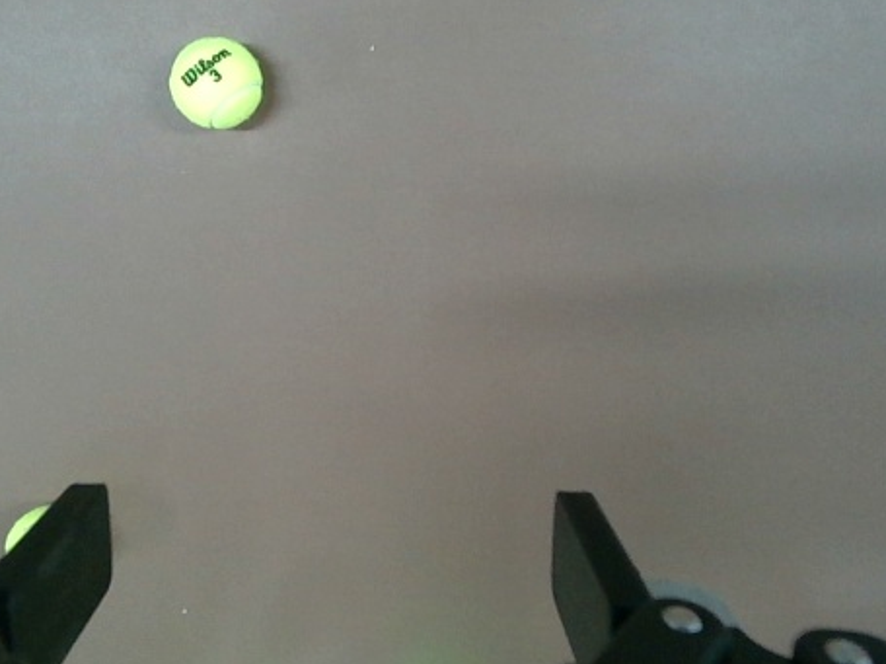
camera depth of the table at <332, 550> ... 68cm
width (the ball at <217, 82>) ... 7cm
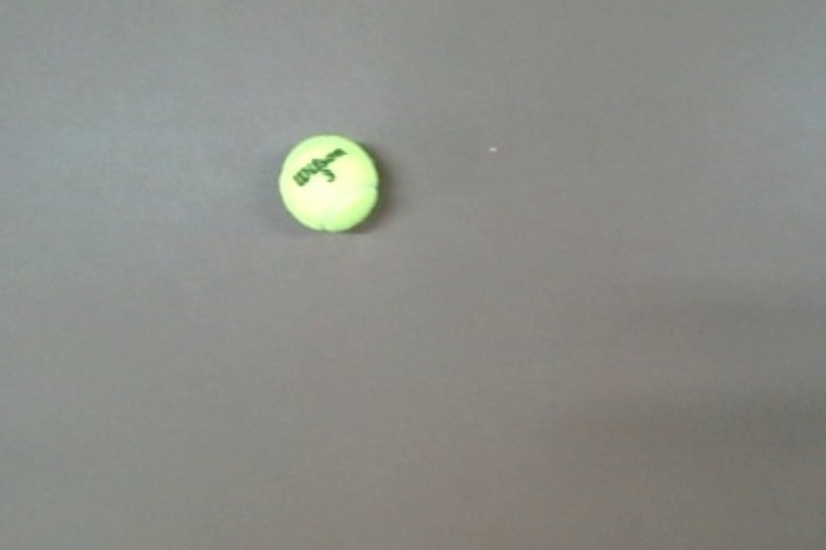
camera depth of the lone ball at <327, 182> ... 56cm
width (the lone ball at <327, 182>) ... 7cm
